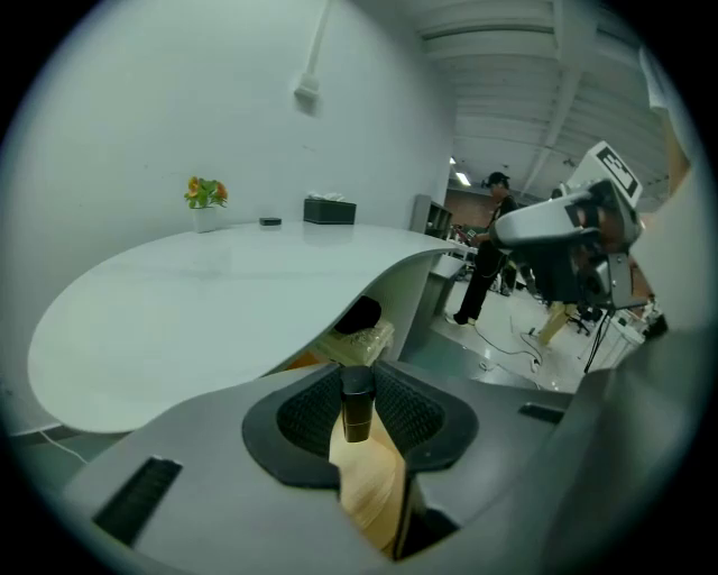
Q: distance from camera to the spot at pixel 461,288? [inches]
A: 112.7
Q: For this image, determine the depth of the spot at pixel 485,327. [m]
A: 1.805
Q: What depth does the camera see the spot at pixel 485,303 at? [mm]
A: 2408
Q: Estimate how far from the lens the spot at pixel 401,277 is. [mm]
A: 667
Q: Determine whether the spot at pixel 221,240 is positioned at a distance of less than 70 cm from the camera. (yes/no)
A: yes
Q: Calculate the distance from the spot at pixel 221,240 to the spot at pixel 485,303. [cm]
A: 324.0
